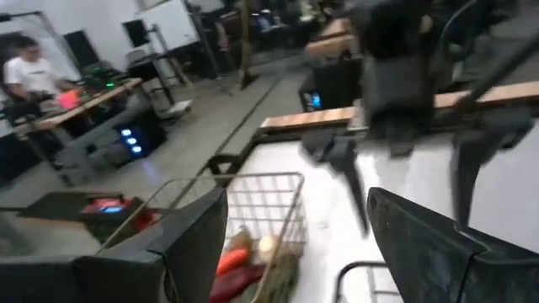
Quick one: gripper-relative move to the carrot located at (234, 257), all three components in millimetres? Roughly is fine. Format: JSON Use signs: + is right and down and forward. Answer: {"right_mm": -66, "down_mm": 226, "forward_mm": 229}
